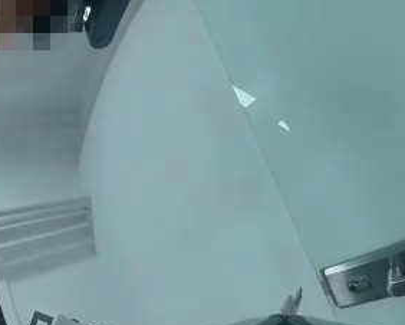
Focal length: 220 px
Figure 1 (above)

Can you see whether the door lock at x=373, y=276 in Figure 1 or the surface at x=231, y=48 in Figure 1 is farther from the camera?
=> I think the surface at x=231, y=48 in Figure 1.
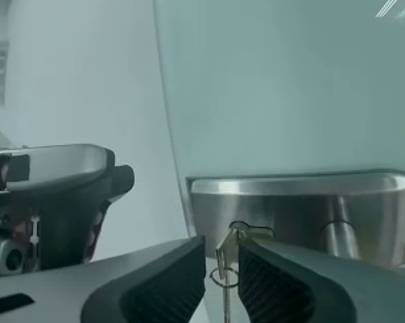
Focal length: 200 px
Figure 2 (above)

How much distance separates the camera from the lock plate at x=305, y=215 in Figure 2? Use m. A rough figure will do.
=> Maybe 0.13 metres.
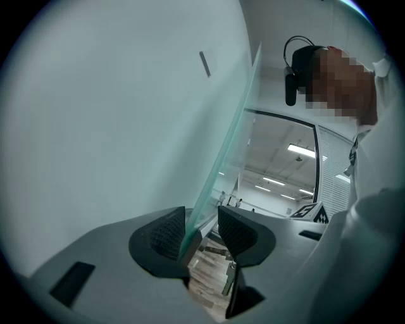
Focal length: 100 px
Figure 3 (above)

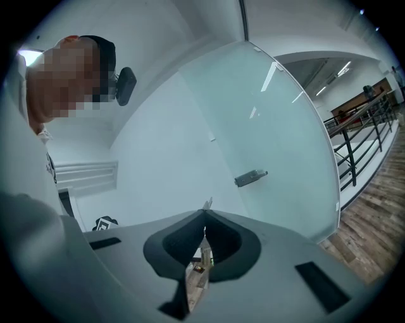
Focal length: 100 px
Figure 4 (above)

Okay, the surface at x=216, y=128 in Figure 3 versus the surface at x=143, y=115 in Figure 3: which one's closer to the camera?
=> Should be the surface at x=143, y=115 in Figure 3.
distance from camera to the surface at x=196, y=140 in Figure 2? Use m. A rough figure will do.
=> That's 0.17 metres.
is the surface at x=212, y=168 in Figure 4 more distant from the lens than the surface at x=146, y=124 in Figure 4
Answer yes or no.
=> No.
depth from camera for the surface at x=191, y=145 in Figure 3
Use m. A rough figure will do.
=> The surface at x=191, y=145 in Figure 3 sits about 0.29 metres away.
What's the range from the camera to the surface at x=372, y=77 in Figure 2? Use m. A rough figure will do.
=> About 0.10 metres.
